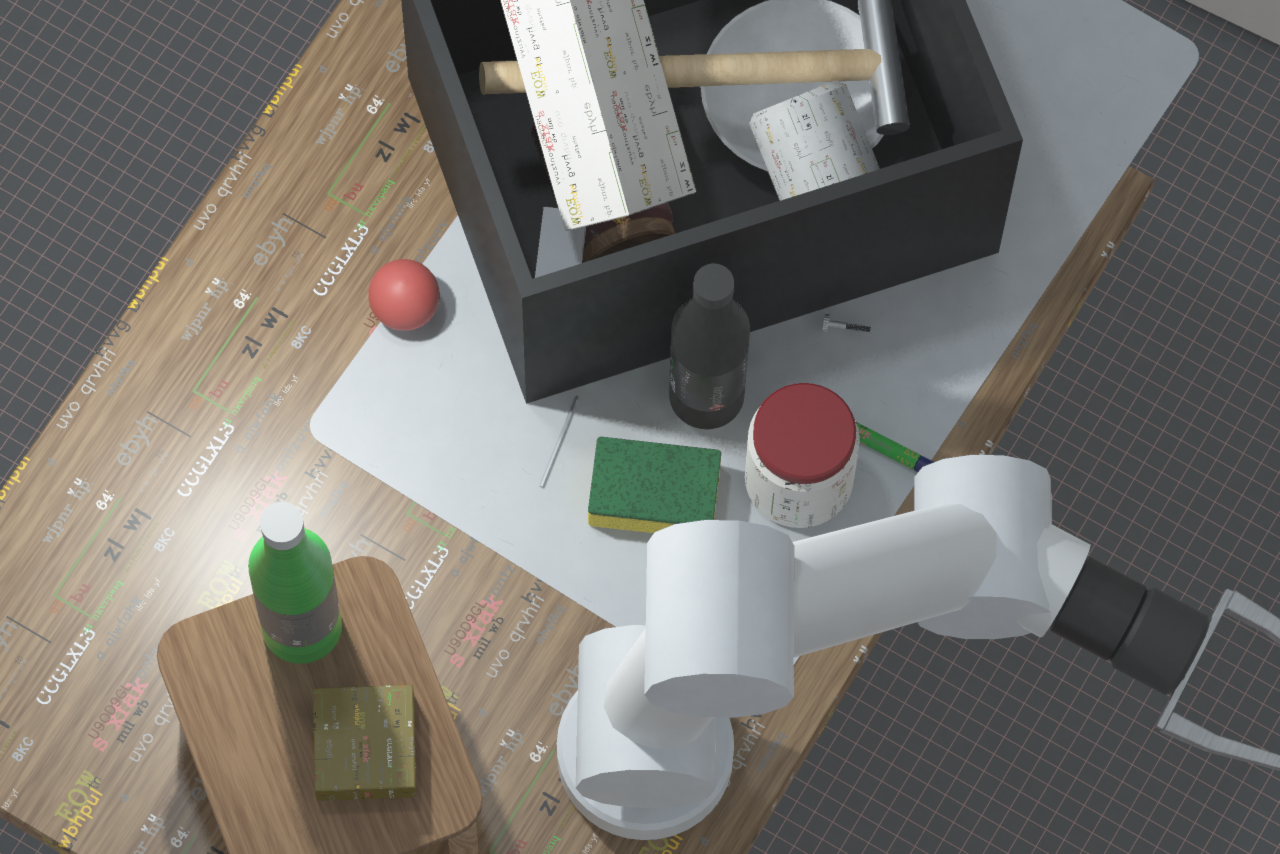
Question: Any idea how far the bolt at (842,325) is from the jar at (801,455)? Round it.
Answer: approximately 0.2 meters

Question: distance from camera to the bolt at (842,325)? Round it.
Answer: approximately 3.6 meters

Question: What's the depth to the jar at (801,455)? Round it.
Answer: approximately 3.4 meters

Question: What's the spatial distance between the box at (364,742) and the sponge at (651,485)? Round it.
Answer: approximately 0.3 meters

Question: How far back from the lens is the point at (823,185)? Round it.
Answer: approximately 3.5 meters

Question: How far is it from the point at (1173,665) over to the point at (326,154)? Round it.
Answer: approximately 0.8 meters

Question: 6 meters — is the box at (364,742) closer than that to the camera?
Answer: yep

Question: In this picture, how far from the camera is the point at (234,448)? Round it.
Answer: approximately 3.6 meters

